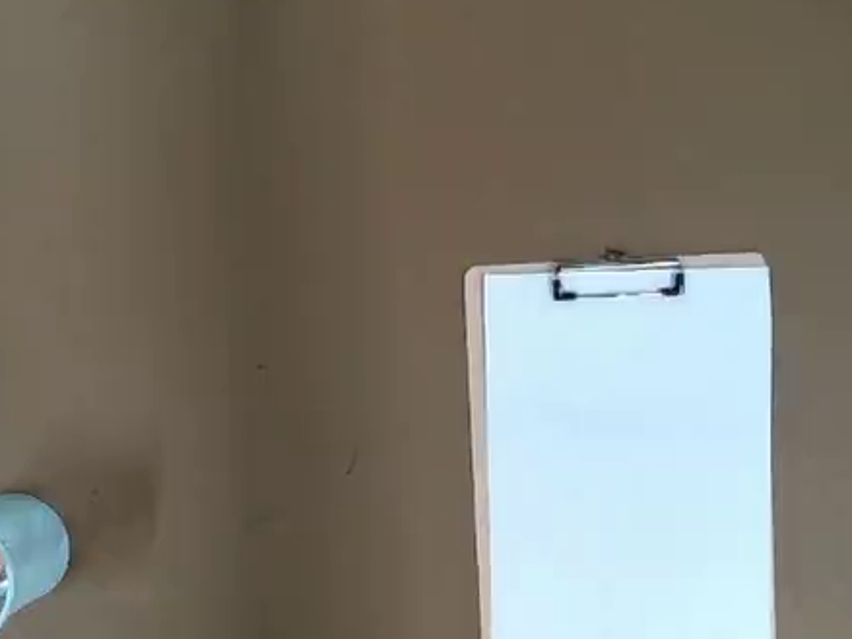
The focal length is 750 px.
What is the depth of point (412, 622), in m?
0.57
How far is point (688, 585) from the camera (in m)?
0.57
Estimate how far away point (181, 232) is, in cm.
55.9
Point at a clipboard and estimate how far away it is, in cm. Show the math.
Position in the image: (623, 369)
Edges: (473, 467), (768, 456)
Apparent size = sqrt((768 - 473)^2 + (467 - 456)^2) = 295 px
Physical size: about 22.3 cm
Distance = focal length * physical size / apparent size = 750 * 22.3 / 295 = 56.7 cm
